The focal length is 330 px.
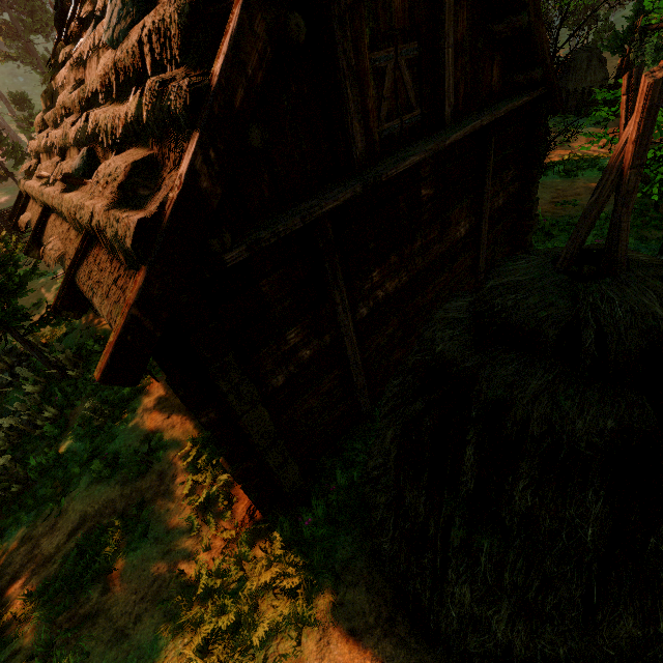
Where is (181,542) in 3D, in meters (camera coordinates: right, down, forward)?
(-2.13, 3.01, 4.73)

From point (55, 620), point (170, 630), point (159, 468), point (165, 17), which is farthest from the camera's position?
point (159, 468)

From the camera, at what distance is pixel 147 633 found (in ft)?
12.2

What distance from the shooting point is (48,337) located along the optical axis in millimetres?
12453

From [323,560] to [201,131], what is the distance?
439 centimetres

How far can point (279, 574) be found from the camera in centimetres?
378

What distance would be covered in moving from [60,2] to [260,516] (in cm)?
1385

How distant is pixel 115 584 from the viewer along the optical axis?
436cm

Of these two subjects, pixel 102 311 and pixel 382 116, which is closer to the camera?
pixel 102 311

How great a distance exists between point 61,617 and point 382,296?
5.93 metres

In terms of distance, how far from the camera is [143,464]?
5.88m

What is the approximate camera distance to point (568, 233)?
9164 millimetres

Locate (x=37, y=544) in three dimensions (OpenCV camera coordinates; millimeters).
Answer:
(-4935, 3577, 5570)

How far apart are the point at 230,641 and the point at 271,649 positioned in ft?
1.55

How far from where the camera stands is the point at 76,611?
416 cm

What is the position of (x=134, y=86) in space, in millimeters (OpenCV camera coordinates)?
(-2279, -2829, 3828)

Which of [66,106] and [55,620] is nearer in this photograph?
[55,620]

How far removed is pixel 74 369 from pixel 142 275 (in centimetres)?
943

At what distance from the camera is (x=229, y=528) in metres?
4.79

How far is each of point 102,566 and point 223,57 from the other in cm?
611

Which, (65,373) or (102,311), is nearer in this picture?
(102,311)

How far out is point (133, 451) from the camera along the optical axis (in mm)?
6289

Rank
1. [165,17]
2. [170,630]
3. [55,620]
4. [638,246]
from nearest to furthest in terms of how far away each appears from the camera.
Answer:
[165,17], [170,630], [55,620], [638,246]
